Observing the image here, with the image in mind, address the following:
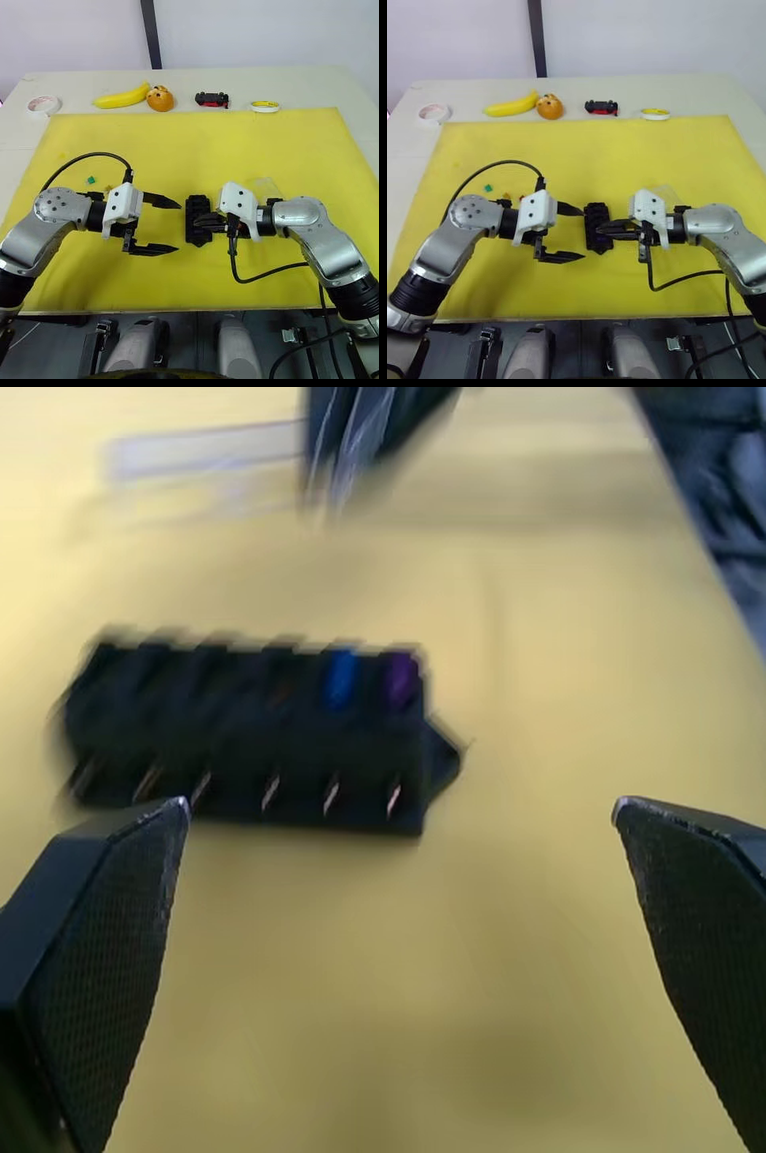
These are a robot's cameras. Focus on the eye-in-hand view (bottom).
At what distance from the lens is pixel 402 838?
159 mm

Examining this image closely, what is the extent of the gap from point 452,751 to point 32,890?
0.121 metres

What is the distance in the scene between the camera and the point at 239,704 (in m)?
0.149

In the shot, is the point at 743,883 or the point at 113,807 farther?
the point at 113,807

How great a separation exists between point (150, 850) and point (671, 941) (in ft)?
0.243

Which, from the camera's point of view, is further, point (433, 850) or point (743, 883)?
point (433, 850)

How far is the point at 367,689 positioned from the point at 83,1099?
0.108 meters

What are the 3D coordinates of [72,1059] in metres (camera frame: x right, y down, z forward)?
(-0.032, 0.030, 0.061)

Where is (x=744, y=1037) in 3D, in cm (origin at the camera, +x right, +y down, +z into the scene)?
(4.1, 3.0, 7.3)

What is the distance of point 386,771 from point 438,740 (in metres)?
0.028

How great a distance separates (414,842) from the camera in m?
0.159

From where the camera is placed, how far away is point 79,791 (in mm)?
153

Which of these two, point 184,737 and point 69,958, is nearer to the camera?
point 69,958

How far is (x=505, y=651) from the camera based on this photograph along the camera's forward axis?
8.02 inches

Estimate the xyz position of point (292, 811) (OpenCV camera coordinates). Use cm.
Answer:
(-2.3, 1.0, 15.4)

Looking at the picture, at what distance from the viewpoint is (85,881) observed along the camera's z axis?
0.212 feet

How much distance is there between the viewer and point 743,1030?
74 millimetres

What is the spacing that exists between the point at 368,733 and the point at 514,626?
9.2 centimetres

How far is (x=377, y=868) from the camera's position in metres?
0.155

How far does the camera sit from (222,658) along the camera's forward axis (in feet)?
0.519

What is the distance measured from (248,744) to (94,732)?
38 millimetres
